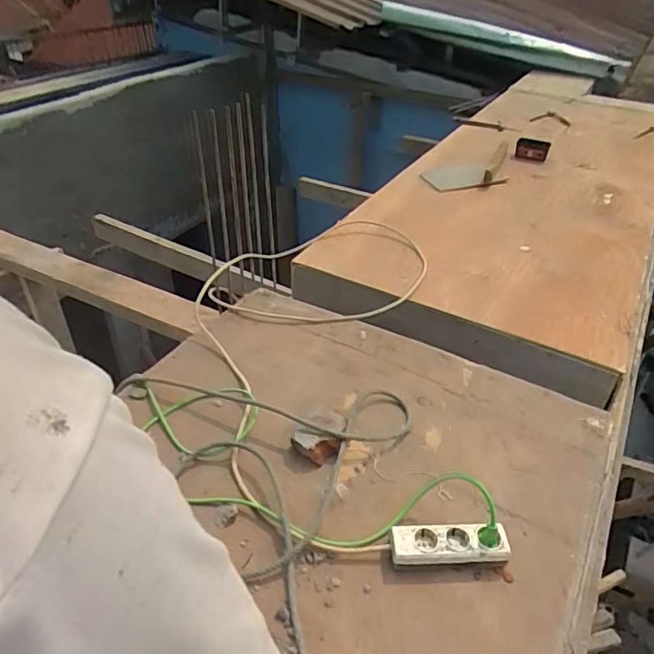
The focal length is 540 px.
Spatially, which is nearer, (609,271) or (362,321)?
(362,321)

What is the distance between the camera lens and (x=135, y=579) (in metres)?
0.140

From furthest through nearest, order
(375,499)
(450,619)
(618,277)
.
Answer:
1. (618,277)
2. (375,499)
3. (450,619)

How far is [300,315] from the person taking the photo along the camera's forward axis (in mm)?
1357

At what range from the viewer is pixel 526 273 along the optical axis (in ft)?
5.051

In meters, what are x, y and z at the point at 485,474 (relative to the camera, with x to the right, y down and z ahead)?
(0.298, 0.277, 1.016)

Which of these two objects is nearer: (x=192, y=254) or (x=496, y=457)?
(x=496, y=457)

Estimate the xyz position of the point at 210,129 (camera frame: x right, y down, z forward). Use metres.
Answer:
(-0.289, -0.491, 1.334)

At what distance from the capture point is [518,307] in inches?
56.58

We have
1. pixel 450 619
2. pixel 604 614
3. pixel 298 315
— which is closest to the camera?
pixel 450 619

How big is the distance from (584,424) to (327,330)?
607mm

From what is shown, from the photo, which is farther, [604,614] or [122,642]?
[604,614]

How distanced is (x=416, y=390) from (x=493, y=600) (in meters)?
0.454

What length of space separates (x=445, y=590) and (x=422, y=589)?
0.035 metres

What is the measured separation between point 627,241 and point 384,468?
124.3cm

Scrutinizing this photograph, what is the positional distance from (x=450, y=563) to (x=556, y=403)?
470 mm

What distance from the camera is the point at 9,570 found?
0.350 ft

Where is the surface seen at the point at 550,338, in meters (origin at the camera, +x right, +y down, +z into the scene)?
(0.565, 0.028, 1.358)

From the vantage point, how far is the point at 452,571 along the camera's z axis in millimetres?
873

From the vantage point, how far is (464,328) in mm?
1395

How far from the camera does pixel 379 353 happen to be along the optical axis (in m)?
1.269

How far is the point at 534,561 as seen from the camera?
2.892ft

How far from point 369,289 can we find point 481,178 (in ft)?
2.701
